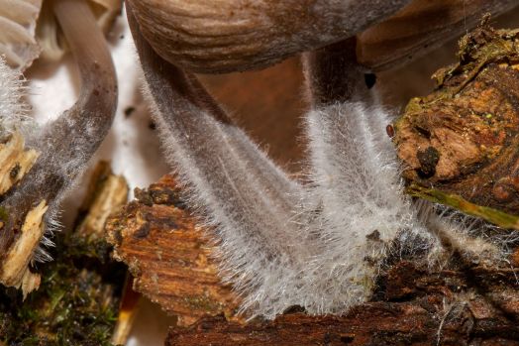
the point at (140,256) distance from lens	2.1 inches
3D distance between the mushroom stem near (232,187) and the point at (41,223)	0.4 inches
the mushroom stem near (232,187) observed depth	2.0 inches
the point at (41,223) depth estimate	2.0 inches
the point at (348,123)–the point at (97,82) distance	0.6 inches
